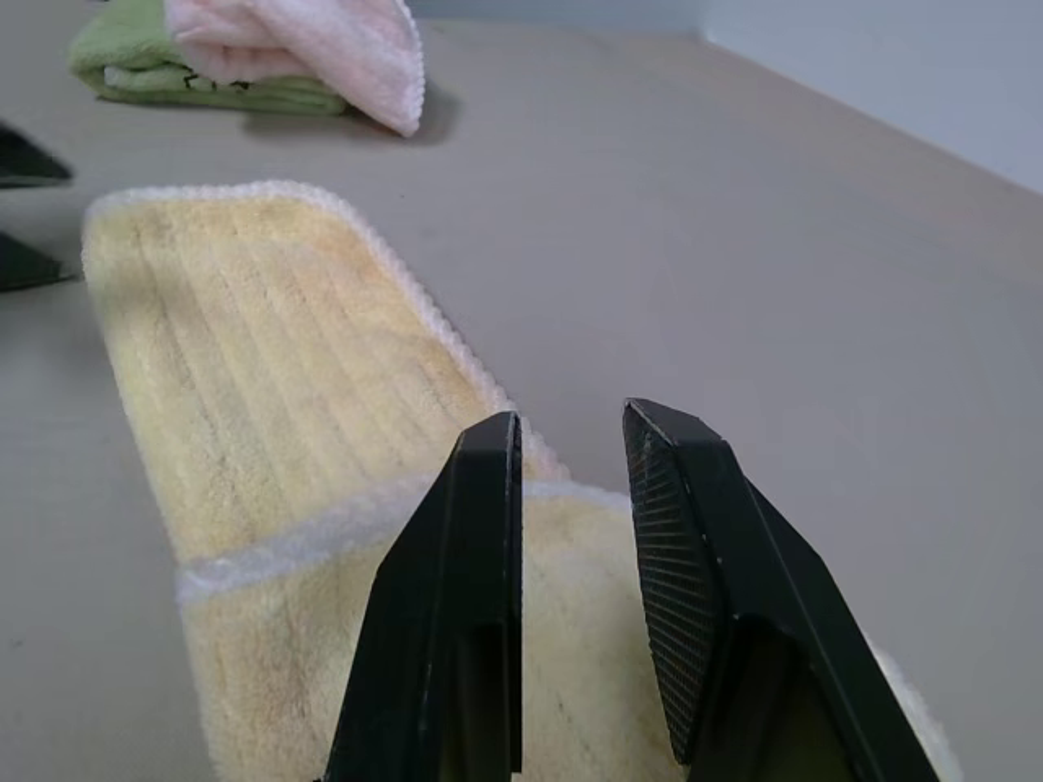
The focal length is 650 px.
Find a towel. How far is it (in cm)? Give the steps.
Position in the image: (360, 44)
Edge pixels: (196, 68), (422, 68)
Apparent span = 422 - 196 = 226 px
Physical span: about 13.7 cm
Distance from the camera = focal length * physical span / apparent span = 650 * 13.7 / 226 = 39.4 cm
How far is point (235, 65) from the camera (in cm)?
37.0
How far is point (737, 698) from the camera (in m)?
0.062
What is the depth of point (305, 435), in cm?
20.1
